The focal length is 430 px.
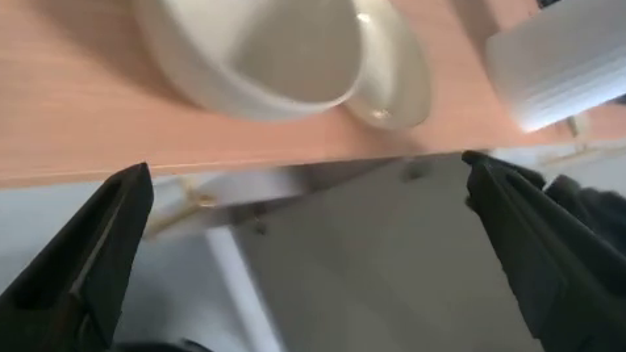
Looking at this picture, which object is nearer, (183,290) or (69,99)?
(69,99)

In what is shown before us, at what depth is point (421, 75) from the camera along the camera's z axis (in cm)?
48.2

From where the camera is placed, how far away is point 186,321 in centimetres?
102.7

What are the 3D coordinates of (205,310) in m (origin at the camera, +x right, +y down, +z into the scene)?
(-0.280, 0.351, 1.073)

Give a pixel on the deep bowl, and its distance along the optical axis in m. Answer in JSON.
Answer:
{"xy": [257, 26], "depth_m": 0.325}

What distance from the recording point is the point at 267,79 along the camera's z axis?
0.313 m

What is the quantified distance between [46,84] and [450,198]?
585mm

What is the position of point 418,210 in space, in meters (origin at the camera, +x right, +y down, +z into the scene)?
(0.172, 0.059, 0.715)

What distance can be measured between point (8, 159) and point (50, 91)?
0.045 metres

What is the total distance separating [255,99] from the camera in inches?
9.07

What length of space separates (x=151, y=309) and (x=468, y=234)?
0.730m

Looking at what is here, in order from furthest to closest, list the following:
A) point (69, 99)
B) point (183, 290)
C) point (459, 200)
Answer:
point (183, 290) → point (459, 200) → point (69, 99)

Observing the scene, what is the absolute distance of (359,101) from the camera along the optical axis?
0.404 m

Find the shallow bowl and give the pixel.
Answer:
[395, 66]

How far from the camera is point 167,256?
40.97 inches

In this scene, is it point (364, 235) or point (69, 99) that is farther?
point (364, 235)

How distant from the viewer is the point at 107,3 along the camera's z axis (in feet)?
0.837

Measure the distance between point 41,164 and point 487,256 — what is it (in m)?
0.608

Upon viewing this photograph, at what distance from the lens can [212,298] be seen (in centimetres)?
109.6
